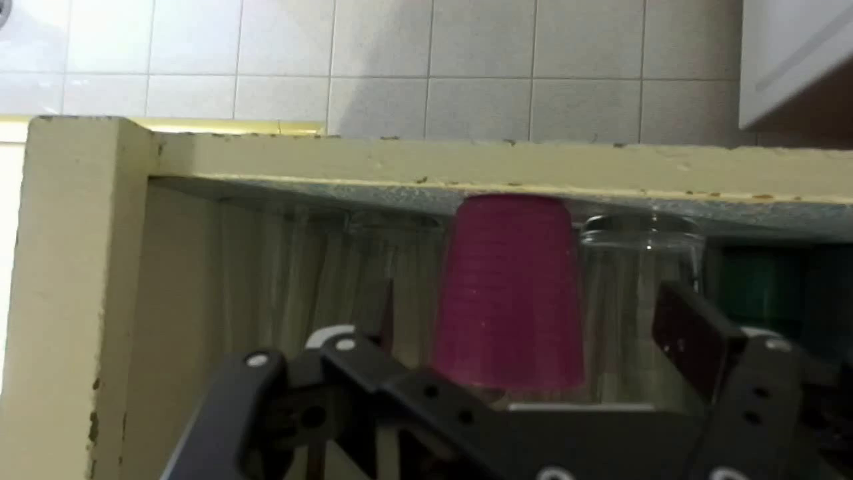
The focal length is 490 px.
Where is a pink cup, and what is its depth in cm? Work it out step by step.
Pixel: (508, 347)
Edges: (507, 195), (507, 389)
Apparent span = 389 - 195 = 194 px
Real span ~ 8.6 cm
Depth = focal length * real span / apparent span = 490 * 8.6 / 194 = 21.7 cm
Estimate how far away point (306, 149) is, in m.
0.224
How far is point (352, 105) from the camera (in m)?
0.528
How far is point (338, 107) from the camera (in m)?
0.530
